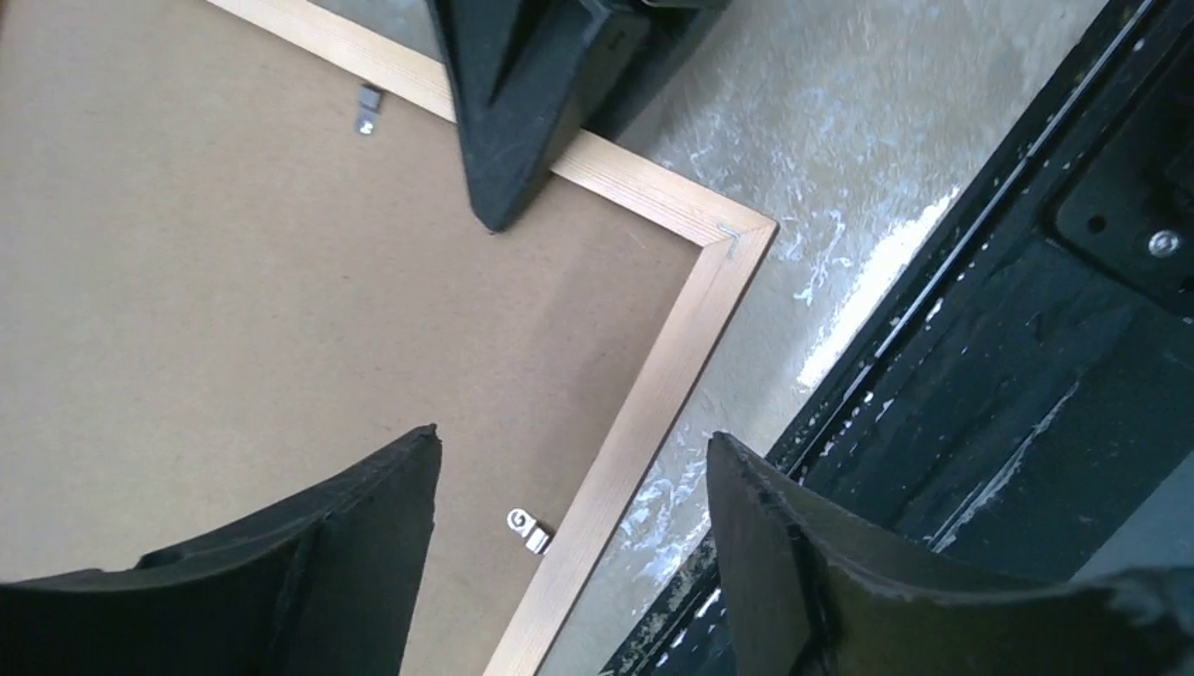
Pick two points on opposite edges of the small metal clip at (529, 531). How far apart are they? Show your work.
True size ≈ 2.2 cm
Edges: (510, 514), (546, 547)
Apparent size = √((546 - 510)² + (547 - 514)²) = 49 px
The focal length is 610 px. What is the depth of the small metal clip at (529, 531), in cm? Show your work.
Distance = focal length × true size / apparent size = 610 × 2.2 / 49 = 27.4 cm
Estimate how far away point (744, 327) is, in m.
0.25
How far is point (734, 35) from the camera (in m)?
0.23
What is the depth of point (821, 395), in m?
0.25
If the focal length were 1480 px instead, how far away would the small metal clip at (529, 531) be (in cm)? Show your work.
Distance = focal length × true size / apparent size = 1480 × 2.2 / 49 = 66.4 cm
